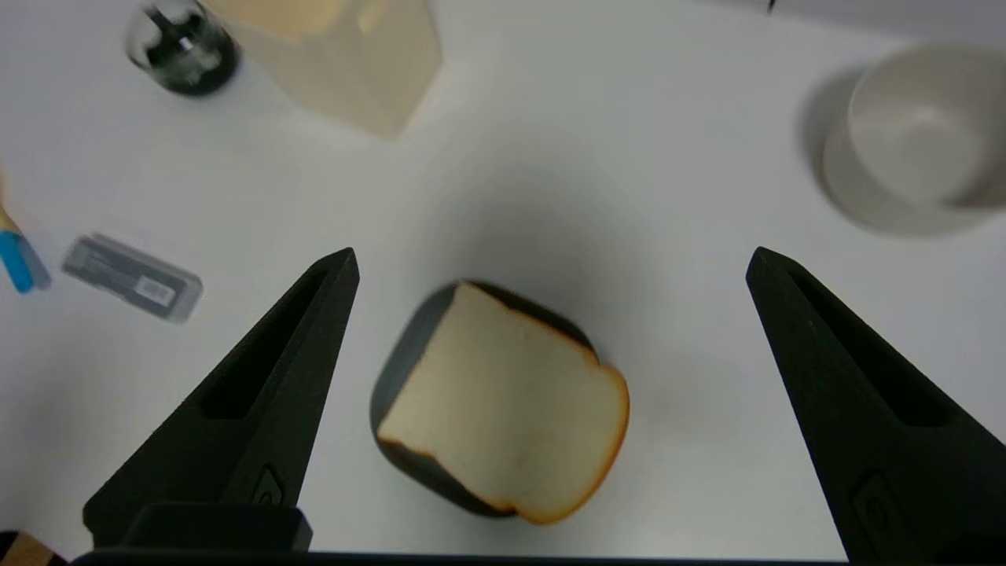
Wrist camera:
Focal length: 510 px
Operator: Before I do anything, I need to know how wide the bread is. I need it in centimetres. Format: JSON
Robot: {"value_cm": 12.8}
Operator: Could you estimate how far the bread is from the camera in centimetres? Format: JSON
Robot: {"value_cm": 29.7}
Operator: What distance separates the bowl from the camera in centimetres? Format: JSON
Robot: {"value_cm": 34.2}
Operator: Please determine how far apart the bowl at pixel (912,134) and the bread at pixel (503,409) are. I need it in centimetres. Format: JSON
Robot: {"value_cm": 32.9}
